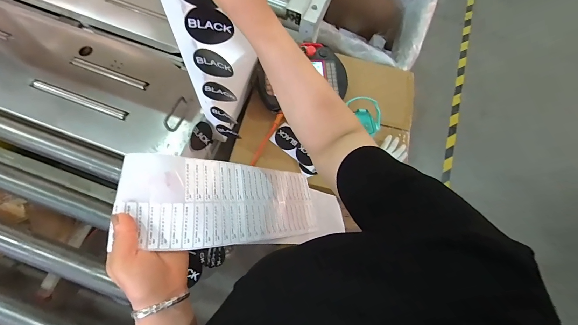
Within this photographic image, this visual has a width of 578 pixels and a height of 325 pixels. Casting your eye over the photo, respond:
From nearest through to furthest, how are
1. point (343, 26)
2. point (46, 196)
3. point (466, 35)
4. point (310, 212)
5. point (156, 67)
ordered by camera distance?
point (310, 212) → point (46, 196) → point (156, 67) → point (343, 26) → point (466, 35)

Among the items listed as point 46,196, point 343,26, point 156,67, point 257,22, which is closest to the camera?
point 257,22

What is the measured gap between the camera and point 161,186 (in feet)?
0.966

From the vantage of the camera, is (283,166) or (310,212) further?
(283,166)

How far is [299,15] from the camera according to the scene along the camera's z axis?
0.871m

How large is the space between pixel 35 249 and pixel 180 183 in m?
0.514

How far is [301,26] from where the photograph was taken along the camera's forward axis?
897mm

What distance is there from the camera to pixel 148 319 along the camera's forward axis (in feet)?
0.897

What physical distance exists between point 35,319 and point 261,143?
633 millimetres

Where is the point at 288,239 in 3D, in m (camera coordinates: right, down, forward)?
(0.000, 0.118, 0.410)

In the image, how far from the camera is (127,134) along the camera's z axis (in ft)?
2.236

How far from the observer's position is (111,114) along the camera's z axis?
0.685 m

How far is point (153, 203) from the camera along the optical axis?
0.964 feet

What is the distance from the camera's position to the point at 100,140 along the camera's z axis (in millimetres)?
668

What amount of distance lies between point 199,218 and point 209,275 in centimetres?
106.9

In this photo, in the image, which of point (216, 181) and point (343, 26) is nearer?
point (216, 181)

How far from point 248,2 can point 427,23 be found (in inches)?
44.47

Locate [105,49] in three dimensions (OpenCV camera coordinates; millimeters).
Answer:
(-523, -323, 765)

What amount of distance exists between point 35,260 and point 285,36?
0.675 metres

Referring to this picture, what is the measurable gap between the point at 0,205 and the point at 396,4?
1.818 m

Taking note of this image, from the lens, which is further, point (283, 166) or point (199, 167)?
point (283, 166)

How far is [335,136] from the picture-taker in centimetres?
35.9

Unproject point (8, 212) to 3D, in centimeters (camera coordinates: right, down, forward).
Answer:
(-94.6, 17.0, 90.6)
